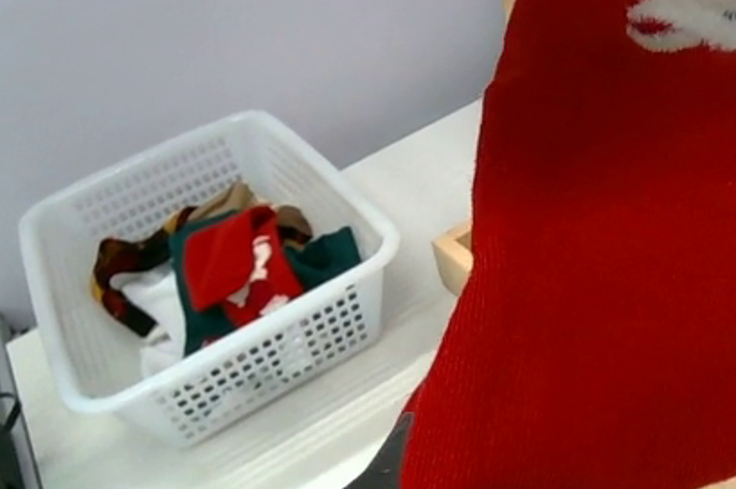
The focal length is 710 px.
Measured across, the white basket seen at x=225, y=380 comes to 26.2 cm.
